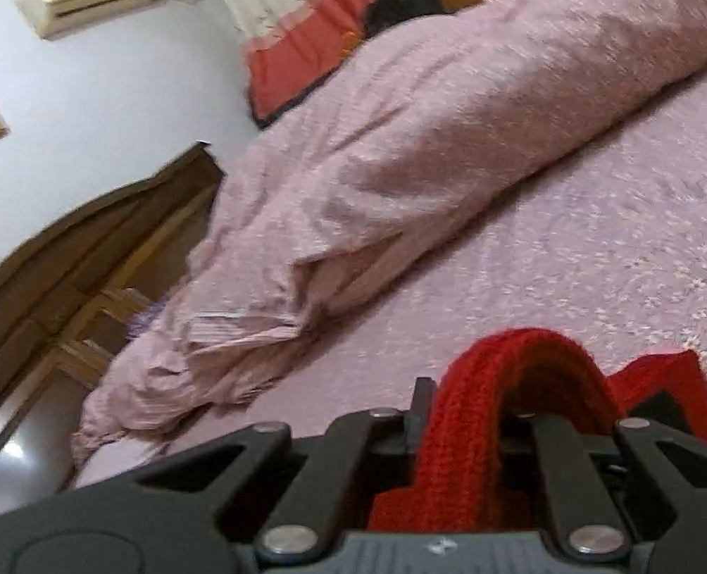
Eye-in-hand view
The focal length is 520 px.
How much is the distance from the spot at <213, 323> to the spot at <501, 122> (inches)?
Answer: 21.2
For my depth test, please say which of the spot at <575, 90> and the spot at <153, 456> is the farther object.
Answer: spot at <153, 456>
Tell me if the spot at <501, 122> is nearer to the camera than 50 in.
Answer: yep
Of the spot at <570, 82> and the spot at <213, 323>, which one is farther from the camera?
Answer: spot at <213, 323>
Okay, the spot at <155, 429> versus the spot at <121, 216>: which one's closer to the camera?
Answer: spot at <155, 429>
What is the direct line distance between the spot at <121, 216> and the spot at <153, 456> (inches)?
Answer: 44.1
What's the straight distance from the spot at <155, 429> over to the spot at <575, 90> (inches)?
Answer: 38.8
